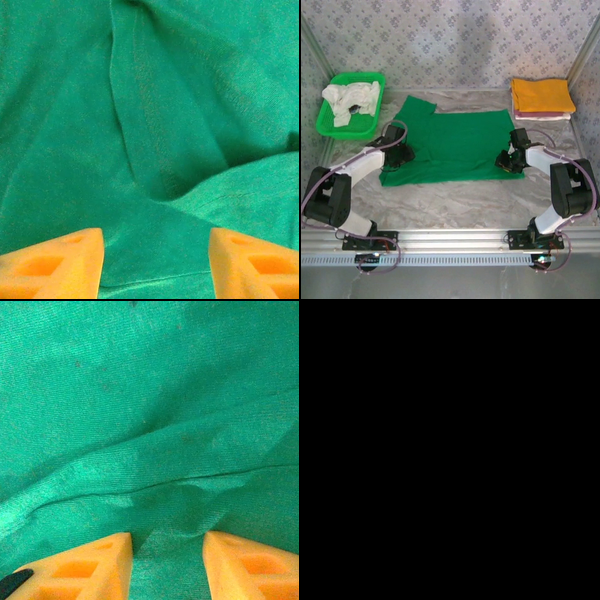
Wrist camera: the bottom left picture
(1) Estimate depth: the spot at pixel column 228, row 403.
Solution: 7.7 centimeters
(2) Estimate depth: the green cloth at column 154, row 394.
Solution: 8.6 centimeters
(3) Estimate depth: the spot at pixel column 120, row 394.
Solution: 9.1 centimeters
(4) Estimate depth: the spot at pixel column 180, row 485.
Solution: 8.8 centimeters
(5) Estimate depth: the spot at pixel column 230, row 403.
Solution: 7.6 centimeters
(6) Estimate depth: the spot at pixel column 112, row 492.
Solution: 9.8 centimeters
